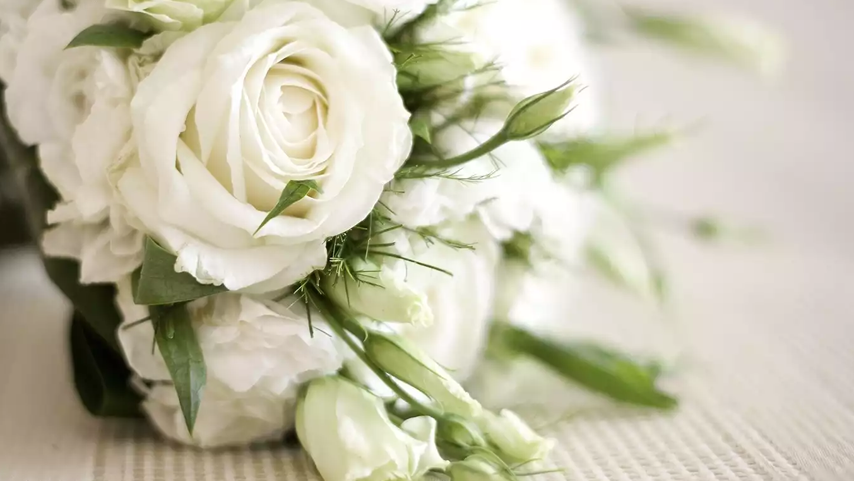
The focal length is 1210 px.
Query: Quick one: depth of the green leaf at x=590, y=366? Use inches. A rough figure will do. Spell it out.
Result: Fourteen inches.
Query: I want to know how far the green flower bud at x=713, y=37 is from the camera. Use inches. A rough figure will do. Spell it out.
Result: Seventeen inches.
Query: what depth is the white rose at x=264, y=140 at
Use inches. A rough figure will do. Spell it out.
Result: Twelve inches.
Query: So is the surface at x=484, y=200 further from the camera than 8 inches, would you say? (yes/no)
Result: Yes.
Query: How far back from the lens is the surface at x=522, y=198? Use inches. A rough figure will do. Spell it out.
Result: Thirteen inches.
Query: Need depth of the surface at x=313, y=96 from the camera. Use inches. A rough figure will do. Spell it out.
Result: Twelve inches.
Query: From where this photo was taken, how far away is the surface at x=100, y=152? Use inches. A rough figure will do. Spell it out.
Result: Twelve inches.
